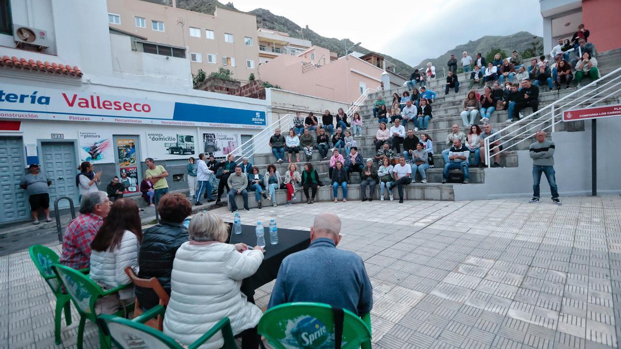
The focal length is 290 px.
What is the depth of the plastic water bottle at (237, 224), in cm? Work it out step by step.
Opposite edges: (236, 210), (237, 234)
Actual span ~ 30.5 cm
Span in pixels = sqrt((237 - 236)**2 + (234 - 210)**2) = 24 px
Distance = focal length * actual span / span in pixels = 290 * 30.5 / 24 = 368.5 cm
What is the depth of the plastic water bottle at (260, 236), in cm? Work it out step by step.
Opposite edges: (259, 220), (261, 247)
Actual span ~ 29.3 cm
Span in pixels = sqrt((261 - 259)**2 + (247 - 220)**2) = 27 px
Distance = focal length * actual span / span in pixels = 290 * 29.3 / 27 = 314.7 cm
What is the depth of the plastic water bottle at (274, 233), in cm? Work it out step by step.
Opposite edges: (272, 218), (274, 244)
Actual span ~ 28.6 cm
Span in pixels = sqrt((274 - 272)**2 + (244 - 218)**2) = 26 px
Distance = focal length * actual span / span in pixels = 290 * 28.6 / 26 = 319.0 cm
